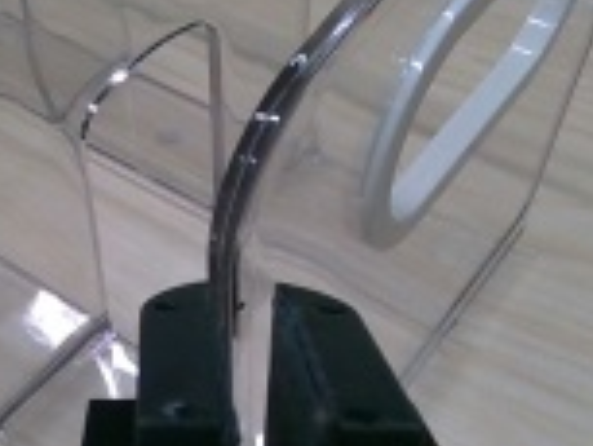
Query: What's the camera's distance to pixel (226,250)? (in cm) Return JSON.
Result: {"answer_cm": 8.9}
Query: What's the camera's distance to pixel (583,79)? (in cm) Return JSON.
Result: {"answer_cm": 32.8}
Query: What's the camera's distance to pixel (498,420)? (in cm) Return JSON.
Result: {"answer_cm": 22.6}
Query: What's the camera's distance to pixel (509,354)? (in cm) Return JSON.
Result: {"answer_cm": 24.1}
Query: What's the camera's distance to pixel (91,281)? (in cm) Return JSON.
Result: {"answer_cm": 25.2}
Query: What's the camera's distance to pixel (234,261)? (in cm) Return JSON.
Result: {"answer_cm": 8.9}
